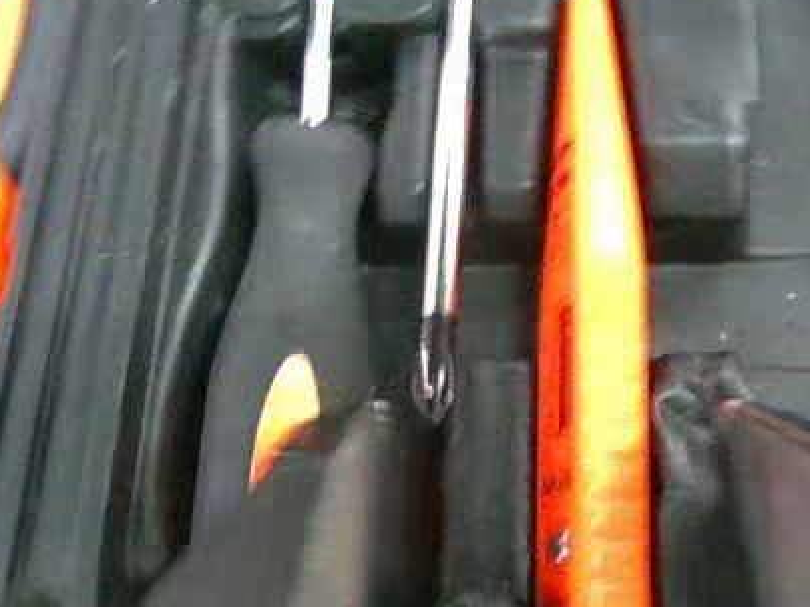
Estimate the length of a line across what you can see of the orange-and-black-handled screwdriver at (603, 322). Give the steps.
Actual span ~ 1.5 cm
Opposite edges: (540, 322), (645, 322)
Apparent span = 645 - 540 = 105 px
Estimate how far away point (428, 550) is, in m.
0.090
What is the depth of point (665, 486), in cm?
9.1
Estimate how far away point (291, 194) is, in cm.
10.9
